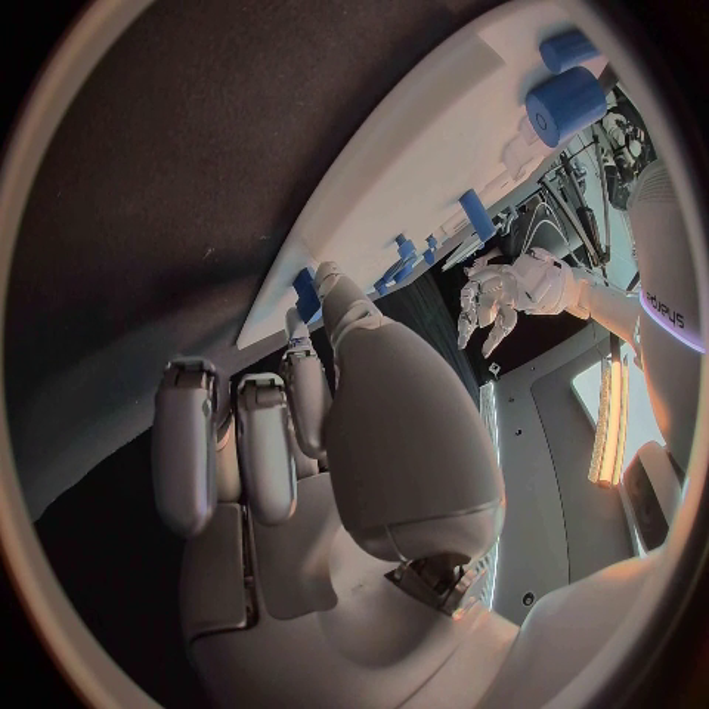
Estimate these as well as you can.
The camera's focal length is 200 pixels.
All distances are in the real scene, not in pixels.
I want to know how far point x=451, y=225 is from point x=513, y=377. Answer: Best guess: 2.832 metres.
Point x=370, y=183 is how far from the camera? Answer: 0.071 metres or so.
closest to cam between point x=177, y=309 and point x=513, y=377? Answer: Point x=177, y=309 is nearer.
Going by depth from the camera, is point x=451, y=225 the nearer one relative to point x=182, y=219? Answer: no
